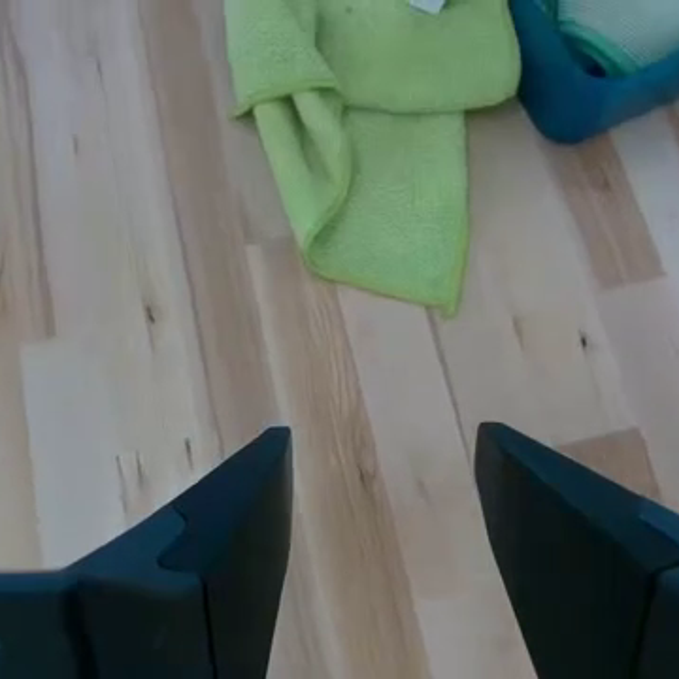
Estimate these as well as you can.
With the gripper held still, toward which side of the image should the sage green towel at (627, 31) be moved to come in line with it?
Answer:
left
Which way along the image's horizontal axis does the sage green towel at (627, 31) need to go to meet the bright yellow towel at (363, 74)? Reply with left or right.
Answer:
left
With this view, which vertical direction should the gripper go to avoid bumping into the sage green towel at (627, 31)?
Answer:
down
